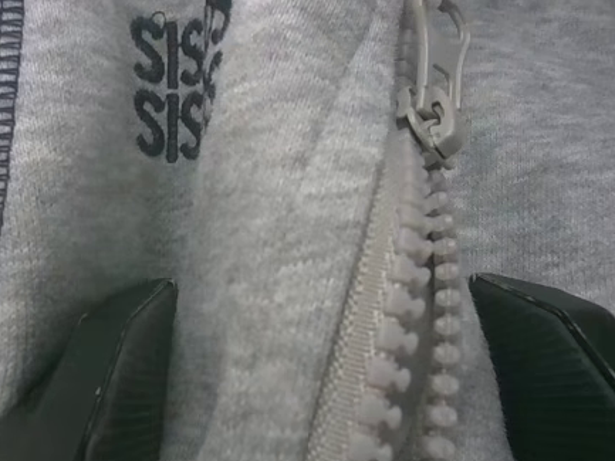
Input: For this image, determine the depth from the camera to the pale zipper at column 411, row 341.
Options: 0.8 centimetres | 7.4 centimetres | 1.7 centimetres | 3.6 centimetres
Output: 7.4 centimetres
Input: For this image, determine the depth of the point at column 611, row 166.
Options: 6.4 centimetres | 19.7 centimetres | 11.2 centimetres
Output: 11.2 centimetres
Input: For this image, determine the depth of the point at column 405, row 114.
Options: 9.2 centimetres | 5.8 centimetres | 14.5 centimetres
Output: 9.2 centimetres
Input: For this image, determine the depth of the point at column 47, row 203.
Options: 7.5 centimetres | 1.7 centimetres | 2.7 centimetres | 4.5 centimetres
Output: 7.5 centimetres
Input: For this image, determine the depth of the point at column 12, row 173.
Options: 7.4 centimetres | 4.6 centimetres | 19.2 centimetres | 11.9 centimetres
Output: 7.4 centimetres
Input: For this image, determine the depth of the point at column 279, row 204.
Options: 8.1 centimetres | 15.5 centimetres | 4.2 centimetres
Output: 8.1 centimetres
